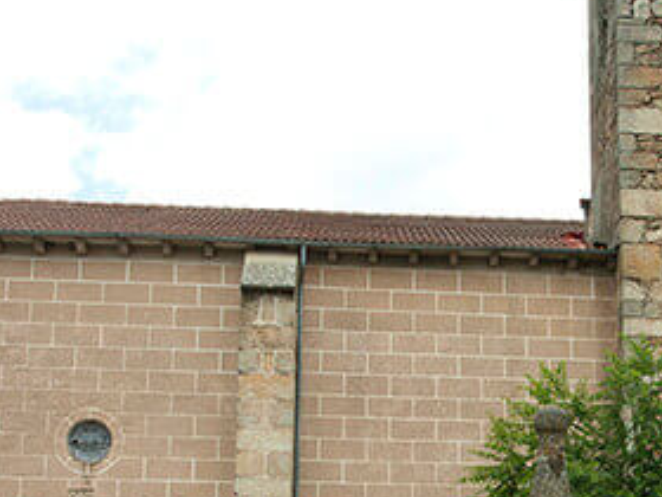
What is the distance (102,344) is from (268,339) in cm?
217

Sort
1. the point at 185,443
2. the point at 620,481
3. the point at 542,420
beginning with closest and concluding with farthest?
the point at 542,420
the point at 620,481
the point at 185,443

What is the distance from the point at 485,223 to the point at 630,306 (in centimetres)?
516

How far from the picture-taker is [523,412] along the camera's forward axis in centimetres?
1571

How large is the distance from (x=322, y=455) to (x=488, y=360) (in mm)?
2389

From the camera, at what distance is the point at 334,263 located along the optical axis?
19.1 meters

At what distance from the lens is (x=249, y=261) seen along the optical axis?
18.7 m

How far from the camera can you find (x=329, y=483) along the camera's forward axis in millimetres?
18188

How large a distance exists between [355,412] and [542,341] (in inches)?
99.9

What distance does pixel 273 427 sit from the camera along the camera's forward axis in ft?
58.2

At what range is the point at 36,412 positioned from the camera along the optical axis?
18590mm

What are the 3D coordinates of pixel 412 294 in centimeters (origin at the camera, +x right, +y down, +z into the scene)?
(103, 58, 1900)

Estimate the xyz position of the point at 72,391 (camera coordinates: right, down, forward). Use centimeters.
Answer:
(-308, 173, 1869)

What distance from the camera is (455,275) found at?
62.6 ft

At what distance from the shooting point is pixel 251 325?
18109 millimetres

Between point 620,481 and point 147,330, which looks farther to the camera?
point 147,330

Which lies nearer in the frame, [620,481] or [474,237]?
[620,481]

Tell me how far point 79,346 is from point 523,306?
5486 millimetres

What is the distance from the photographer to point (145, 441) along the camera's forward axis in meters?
18.4

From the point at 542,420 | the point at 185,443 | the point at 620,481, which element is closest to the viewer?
the point at 542,420

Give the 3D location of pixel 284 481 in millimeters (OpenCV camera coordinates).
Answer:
(-526, 2691, 17524)

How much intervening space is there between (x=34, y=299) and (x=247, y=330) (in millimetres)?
2797
